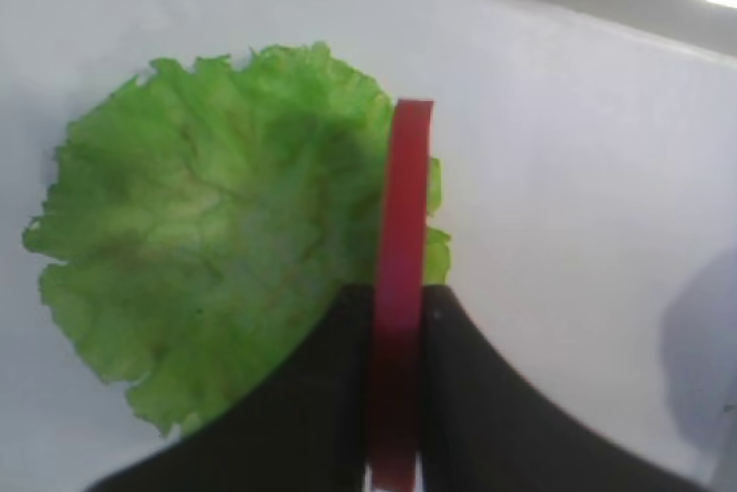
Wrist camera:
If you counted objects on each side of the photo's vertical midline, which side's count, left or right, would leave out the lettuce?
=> right
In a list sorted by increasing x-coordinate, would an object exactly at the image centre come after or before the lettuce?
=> after
